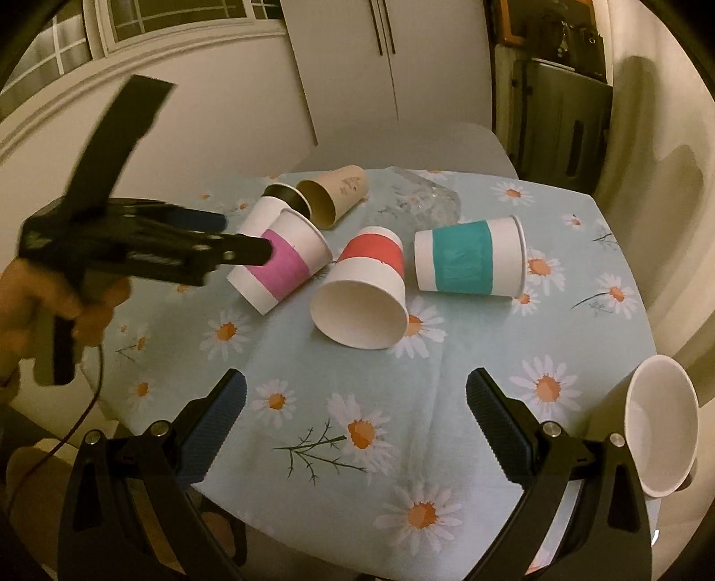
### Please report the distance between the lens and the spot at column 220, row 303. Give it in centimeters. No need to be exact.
The depth is 30 centimeters.

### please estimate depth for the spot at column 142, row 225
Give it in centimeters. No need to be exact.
Roughly 10 centimeters.

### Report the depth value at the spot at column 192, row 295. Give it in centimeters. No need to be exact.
Maybe 32 centimeters.

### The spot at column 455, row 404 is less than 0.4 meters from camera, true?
yes

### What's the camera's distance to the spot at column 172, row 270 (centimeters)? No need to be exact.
12 centimeters from the camera.

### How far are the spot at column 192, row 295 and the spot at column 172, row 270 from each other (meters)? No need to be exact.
About 0.24 meters, straight-line.

